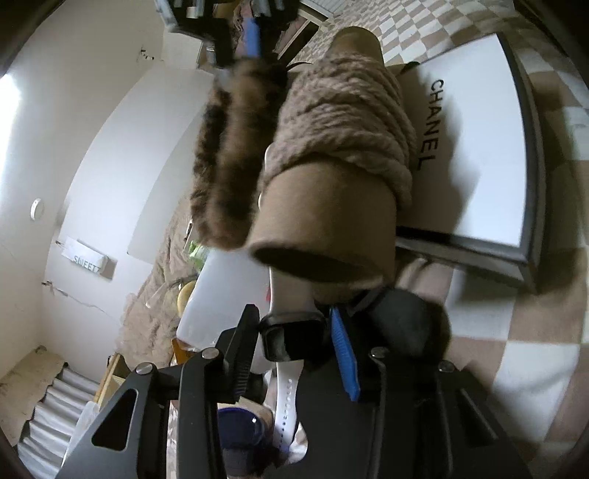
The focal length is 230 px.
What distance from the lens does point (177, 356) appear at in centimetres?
24.1

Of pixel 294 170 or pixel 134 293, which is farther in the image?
pixel 134 293

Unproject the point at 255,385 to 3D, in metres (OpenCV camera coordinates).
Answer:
(-0.040, 0.141, 0.211)

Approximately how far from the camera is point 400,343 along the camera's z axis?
88 mm

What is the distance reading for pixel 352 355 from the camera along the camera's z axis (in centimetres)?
7.8

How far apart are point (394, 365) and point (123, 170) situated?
1.481 m

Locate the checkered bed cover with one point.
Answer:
[533,368]

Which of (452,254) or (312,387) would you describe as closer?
(452,254)

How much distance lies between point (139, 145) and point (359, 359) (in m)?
1.516

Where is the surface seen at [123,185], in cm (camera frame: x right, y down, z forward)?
(-98.0, -39.4, 99.8)

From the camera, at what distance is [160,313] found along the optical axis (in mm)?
853

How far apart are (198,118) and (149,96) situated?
0.427 metres

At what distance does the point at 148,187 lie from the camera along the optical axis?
3.536 feet

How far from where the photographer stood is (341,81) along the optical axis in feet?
0.198

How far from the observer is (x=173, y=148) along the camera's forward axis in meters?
1.139

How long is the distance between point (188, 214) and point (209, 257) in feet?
3.100

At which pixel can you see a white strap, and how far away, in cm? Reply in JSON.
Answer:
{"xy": [287, 388], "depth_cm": 16.0}

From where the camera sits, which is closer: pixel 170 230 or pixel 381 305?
pixel 381 305

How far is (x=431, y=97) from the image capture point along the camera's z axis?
0.238ft
